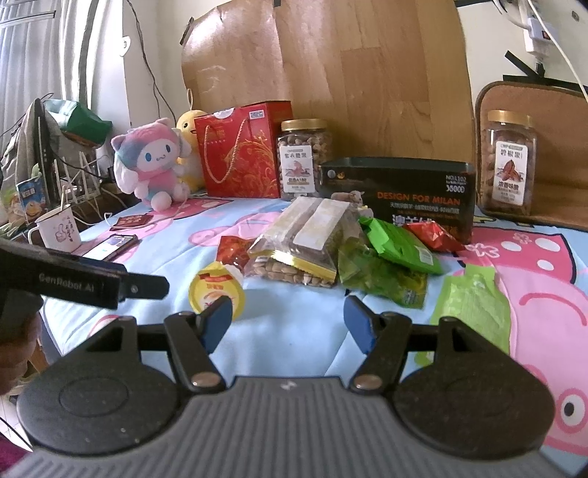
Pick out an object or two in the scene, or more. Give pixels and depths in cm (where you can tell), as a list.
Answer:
- black box (397,191): 30.2 cm
- mug (58,227): 39.0 cm
- nut bag (297,246): 24.4 cm
- cup (217,290)

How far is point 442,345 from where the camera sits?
0.220 feet

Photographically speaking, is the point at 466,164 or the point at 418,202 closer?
the point at 418,202

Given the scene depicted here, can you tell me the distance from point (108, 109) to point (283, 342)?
1.046 m

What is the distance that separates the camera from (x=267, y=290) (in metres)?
0.250

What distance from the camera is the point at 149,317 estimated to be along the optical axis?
0.229 m

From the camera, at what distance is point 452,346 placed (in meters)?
0.065

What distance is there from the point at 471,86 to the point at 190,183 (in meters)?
0.688

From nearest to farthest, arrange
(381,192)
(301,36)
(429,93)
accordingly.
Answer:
(381,192), (429,93), (301,36)

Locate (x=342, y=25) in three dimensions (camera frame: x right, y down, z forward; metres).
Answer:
(0.122, -0.450, 0.451)

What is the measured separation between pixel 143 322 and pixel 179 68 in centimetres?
82.4

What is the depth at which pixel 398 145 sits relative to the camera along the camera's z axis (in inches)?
20.31

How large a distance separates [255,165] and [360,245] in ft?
1.179

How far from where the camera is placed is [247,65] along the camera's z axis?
2.000 ft

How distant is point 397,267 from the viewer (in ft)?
0.767

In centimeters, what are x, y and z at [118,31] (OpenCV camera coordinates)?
(-57.8, -70.3, 60.9)

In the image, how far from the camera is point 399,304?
20.2cm

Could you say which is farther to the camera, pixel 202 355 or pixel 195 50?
pixel 195 50
